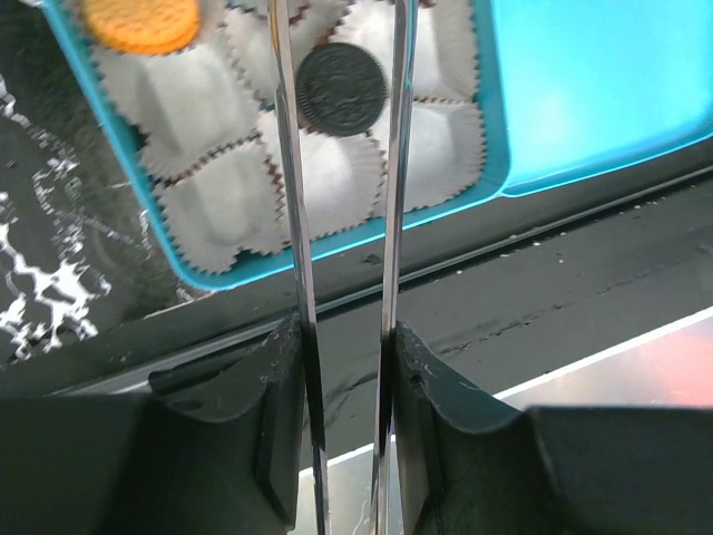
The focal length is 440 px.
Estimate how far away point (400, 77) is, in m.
0.14
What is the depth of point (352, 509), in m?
0.37
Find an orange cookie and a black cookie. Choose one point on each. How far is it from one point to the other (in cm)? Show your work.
Orange cookie: pixel (135, 27), depth ≈ 18.5 cm
Black cookie: pixel (340, 84), depth ≈ 21.4 cm
Gap across the image ≈ 8.8 cm
Depth gap = 21.4 - 18.5 = 2.9 cm
Total distance = √(gap across the image² + depth gap²) = √(8.8² + 2.9²) = 9.3 cm
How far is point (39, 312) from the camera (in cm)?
25.8
